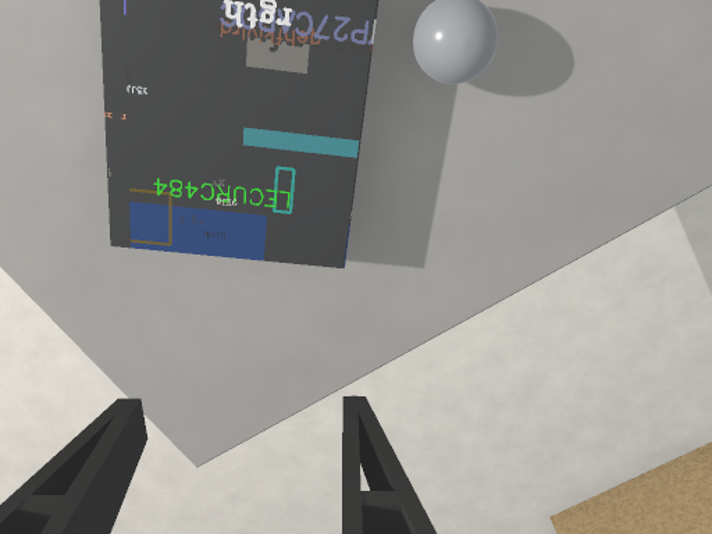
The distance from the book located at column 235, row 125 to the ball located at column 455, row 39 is 0.1 m.
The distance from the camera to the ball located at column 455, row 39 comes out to 0.3 m.
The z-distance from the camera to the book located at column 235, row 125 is 0.3 m.
